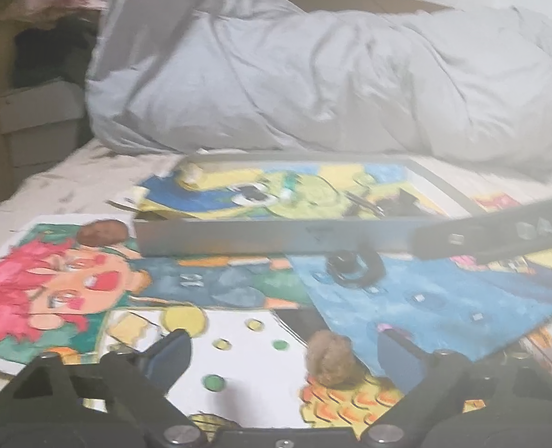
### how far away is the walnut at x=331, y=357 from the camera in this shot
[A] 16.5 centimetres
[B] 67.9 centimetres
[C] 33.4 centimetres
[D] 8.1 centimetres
A

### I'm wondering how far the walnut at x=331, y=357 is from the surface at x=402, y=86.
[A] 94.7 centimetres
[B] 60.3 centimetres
B

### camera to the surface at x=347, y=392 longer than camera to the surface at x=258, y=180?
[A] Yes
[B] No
B

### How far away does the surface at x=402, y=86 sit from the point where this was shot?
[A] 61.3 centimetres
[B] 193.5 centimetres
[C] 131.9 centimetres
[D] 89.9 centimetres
A

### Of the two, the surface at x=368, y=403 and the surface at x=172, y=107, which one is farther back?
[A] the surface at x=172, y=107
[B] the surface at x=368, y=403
A

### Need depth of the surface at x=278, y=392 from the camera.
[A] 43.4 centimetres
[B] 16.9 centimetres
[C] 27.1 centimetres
B

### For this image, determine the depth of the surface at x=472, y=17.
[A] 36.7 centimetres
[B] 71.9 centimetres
B

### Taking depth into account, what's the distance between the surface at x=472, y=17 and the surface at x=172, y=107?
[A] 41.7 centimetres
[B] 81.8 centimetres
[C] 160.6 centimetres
B

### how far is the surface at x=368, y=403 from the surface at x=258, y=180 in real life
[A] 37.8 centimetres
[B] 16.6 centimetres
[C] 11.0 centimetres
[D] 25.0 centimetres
A

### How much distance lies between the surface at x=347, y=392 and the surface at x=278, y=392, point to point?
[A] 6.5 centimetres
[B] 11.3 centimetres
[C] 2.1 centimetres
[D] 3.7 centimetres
D

